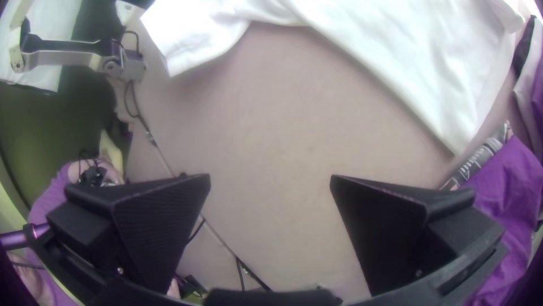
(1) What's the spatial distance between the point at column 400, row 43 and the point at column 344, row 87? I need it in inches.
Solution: That's roughly 3.5 in.
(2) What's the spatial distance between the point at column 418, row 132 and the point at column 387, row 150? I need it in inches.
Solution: That's roughly 1.7 in.
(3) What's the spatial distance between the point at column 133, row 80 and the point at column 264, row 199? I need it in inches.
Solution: That's roughly 19.0 in.
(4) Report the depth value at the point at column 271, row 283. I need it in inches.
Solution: Roughly 11.2 in.
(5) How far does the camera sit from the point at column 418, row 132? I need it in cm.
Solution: Around 17.3 cm.
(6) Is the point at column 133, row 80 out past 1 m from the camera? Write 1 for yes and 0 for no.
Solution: 0
